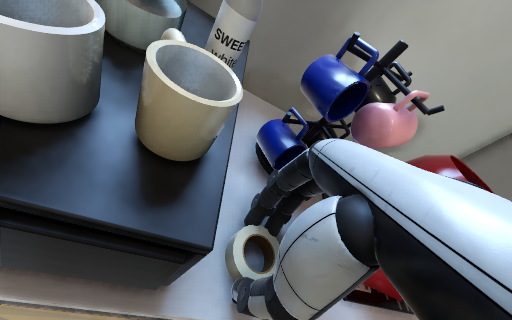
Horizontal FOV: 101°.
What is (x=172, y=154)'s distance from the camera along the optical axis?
0.126m

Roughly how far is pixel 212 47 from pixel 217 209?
15.1 cm

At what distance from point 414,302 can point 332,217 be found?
3.8 centimetres

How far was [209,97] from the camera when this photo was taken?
14.5 centimetres

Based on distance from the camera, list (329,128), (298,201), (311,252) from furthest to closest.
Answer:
(329,128)
(298,201)
(311,252)

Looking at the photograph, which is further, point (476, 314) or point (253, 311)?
point (253, 311)

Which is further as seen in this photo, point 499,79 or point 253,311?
point 499,79

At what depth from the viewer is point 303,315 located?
0.361ft

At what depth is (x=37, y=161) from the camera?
97 millimetres

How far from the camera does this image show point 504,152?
0.564 metres

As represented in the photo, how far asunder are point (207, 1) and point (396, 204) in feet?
1.494

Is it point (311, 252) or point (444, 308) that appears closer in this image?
point (444, 308)

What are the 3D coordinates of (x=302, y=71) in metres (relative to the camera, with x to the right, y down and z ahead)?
(0.104, -0.197, 0.472)

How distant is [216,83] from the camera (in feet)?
0.453

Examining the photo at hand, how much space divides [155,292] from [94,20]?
186 mm

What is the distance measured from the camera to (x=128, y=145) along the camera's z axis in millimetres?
124

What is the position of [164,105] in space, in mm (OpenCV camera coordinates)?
(-44, -26, 101)

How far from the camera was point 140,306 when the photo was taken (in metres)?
0.162

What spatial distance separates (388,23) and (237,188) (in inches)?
16.54

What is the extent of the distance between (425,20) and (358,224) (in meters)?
0.498

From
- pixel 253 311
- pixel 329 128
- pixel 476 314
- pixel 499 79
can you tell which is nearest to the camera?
pixel 476 314

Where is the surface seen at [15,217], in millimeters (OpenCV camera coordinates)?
(-102, 24, 90)

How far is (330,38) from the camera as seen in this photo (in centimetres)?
42.2
